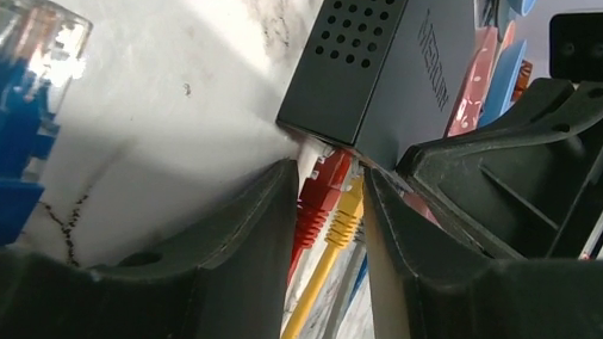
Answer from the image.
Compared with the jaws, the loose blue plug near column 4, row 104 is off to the left.
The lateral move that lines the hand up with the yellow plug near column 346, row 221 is 0.9 centimeters to the right.
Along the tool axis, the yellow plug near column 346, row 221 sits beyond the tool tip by 1.0 centimeters.
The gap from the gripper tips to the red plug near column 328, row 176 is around 0.4 centimeters.
